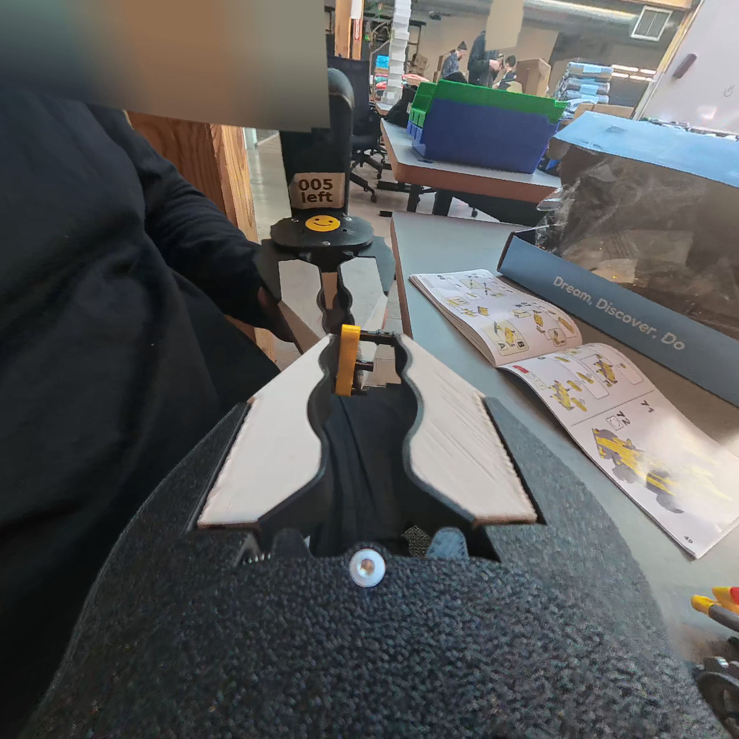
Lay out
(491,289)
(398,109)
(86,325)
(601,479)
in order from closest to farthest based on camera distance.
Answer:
(86,325)
(601,479)
(491,289)
(398,109)

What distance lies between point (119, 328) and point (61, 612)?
4.58 inches

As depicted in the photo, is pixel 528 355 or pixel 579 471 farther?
pixel 528 355

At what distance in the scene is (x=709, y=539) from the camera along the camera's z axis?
0.655 feet

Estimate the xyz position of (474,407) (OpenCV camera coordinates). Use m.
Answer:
(0.031, 0.011, 0.093)

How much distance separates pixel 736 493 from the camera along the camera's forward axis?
0.228 meters

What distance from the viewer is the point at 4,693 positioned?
93 mm

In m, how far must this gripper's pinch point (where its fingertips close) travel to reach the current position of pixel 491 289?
0.323

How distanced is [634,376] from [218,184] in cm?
80.9

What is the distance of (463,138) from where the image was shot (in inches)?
26.20

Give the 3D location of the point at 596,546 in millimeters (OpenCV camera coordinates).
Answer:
(43, 33, 59)

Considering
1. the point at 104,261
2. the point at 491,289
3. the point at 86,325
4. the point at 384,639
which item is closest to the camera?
the point at 384,639

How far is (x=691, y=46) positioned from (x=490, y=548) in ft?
11.250

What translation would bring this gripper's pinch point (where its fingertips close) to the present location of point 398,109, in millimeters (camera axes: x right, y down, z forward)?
(119, -1035, 1096)

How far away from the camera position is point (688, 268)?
351mm

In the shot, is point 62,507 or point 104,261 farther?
point 104,261

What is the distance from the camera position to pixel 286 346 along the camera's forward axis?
4.421 ft

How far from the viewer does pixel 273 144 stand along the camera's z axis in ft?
14.770

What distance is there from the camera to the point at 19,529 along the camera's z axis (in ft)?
0.332

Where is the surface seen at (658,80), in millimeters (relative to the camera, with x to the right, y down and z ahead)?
(1906, -1906, 2043)

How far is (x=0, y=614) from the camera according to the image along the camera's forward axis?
9.4cm

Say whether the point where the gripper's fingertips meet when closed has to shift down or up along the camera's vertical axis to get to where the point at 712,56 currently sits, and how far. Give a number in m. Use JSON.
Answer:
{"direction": "up", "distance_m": 1.970}

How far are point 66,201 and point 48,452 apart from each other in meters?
0.127

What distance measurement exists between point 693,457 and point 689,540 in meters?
0.085

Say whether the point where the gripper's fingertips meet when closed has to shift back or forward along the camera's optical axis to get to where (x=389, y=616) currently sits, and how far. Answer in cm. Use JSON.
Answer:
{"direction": "back", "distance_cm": 10.7}

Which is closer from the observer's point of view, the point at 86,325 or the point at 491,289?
the point at 86,325

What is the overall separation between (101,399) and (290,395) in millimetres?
94
